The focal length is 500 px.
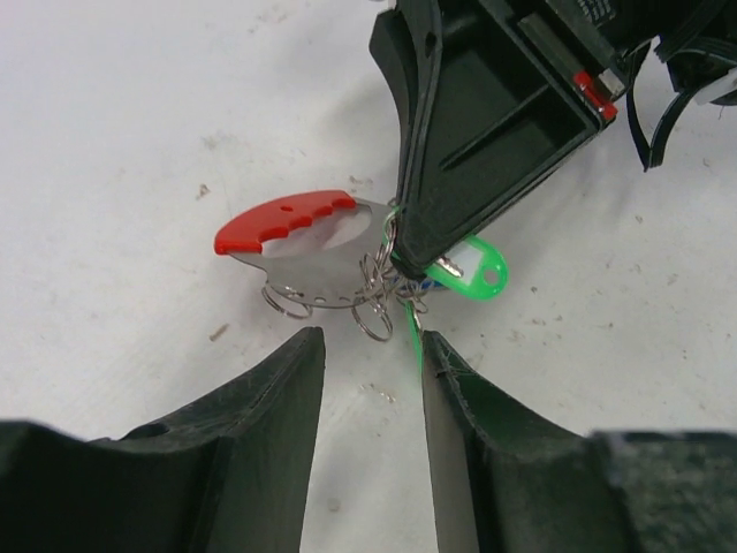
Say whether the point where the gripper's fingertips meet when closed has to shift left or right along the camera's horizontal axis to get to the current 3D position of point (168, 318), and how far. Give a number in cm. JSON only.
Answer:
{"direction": "left", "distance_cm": 11.2}

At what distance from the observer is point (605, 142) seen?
1.135ft

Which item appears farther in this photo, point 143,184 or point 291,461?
point 143,184

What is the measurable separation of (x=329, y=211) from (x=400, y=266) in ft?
0.29

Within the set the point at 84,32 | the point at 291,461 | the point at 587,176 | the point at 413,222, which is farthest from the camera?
the point at 84,32

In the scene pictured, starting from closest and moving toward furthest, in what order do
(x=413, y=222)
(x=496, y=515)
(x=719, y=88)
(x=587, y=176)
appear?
(x=496, y=515), (x=413, y=222), (x=719, y=88), (x=587, y=176)

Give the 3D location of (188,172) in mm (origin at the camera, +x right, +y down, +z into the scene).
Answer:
(-113, -65, 318)

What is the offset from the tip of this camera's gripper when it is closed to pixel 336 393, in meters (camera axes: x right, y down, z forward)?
(-0.018, 0.044, 0.119)

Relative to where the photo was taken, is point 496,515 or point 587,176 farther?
point 587,176

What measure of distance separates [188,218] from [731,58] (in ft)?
0.97

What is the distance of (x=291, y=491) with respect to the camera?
10.6 centimetres

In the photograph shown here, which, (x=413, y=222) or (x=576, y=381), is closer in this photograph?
(x=413, y=222)

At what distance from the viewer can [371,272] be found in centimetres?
19.5

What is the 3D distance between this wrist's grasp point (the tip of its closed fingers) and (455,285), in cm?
4.0

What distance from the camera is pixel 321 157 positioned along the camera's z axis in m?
0.33

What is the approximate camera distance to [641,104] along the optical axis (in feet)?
1.19

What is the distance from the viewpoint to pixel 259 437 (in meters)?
0.08

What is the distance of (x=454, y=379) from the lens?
101 millimetres

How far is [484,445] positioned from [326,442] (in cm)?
20.6

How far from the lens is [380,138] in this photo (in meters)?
0.34

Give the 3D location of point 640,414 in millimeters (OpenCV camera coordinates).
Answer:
(153, 77, 271)

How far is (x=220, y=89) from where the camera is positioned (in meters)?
0.35

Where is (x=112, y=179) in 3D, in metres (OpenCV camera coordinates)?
(-0.158, -0.060, 0.313)

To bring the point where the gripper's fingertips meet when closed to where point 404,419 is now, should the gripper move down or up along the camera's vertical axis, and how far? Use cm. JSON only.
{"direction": "down", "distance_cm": 5.8}

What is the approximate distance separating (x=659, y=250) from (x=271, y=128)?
267 mm

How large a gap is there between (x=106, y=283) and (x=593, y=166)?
1.042ft

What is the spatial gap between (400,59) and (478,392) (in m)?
0.16
